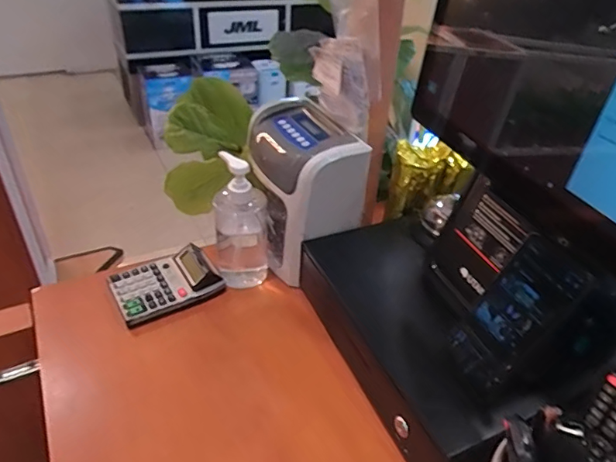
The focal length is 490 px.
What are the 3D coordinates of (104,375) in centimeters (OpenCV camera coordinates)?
(-24.9, 17.8, 61.8)

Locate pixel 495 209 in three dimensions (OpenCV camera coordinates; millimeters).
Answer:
(196, -22, 501)

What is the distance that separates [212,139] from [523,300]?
589mm

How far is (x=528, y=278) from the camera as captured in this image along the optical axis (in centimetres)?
44.5

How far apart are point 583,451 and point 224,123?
677 millimetres

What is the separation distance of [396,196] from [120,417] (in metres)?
0.479

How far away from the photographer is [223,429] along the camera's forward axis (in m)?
0.571

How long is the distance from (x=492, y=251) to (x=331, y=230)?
23.9cm

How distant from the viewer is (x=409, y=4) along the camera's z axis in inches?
40.95

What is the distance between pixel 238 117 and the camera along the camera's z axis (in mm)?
828

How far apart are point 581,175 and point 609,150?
0.028 metres

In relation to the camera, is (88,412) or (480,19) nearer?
(88,412)

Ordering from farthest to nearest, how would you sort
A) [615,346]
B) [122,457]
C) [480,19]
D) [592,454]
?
[480,19] → [122,457] → [615,346] → [592,454]

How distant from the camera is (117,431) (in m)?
0.579

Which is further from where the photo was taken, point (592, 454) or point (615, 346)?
point (615, 346)

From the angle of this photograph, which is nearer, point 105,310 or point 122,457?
point 122,457

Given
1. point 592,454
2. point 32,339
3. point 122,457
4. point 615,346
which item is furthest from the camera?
point 32,339

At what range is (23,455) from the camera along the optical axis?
28.29 inches

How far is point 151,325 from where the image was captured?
651mm

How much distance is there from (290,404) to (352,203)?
269 millimetres

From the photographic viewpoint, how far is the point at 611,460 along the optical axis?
0.387m

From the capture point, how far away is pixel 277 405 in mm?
589

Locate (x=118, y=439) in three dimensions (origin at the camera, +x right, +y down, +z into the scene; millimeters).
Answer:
(-215, 238, 573)
